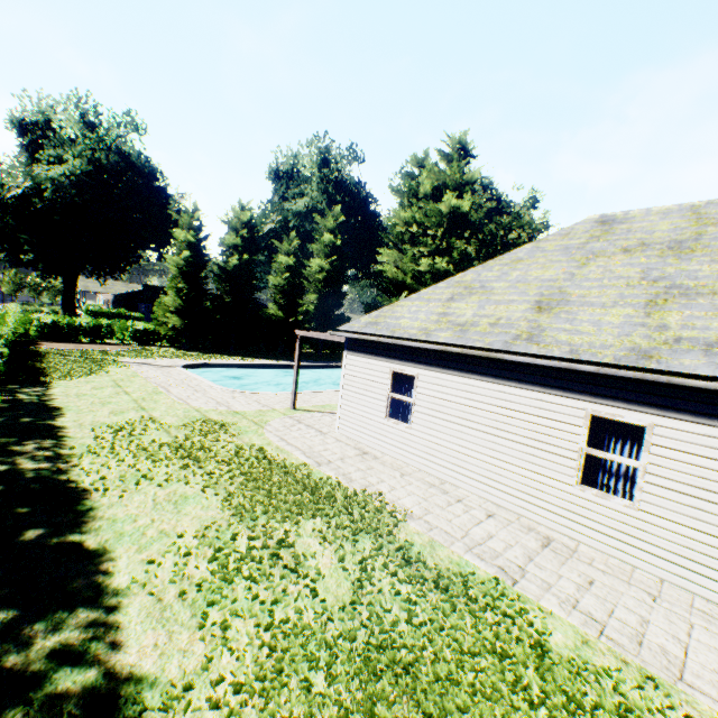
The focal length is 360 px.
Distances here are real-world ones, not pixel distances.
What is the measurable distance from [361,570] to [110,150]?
50.1m

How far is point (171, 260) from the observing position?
2966 centimetres

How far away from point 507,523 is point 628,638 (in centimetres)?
269

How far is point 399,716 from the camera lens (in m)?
3.32

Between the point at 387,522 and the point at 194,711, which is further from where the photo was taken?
the point at 387,522

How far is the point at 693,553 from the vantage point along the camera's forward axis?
5699 millimetres

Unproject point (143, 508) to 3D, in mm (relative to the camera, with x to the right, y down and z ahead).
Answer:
(-3819, 2648, 6348)

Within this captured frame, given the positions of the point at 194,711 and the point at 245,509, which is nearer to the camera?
the point at 194,711

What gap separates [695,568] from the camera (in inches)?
224

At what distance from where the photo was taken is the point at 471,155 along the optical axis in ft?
123

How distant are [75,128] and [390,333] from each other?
41.9 metres

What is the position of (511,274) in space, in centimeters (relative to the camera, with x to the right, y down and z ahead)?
(435, -242, 1027)

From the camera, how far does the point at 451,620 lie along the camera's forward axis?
14.9 feet

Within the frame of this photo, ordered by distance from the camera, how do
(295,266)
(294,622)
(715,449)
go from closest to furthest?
1. (294,622)
2. (715,449)
3. (295,266)

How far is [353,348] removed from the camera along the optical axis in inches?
456

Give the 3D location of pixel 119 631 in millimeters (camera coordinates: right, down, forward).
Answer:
(-2635, 2993, 3949)

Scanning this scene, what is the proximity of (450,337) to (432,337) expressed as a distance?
0.49 m

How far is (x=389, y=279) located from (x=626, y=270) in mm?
34366

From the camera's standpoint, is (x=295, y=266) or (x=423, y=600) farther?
(x=295, y=266)

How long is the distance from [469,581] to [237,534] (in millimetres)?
3709

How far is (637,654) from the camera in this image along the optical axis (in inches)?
173

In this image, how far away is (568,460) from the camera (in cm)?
702

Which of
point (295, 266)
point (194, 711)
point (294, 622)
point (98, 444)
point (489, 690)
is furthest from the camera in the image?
point (295, 266)
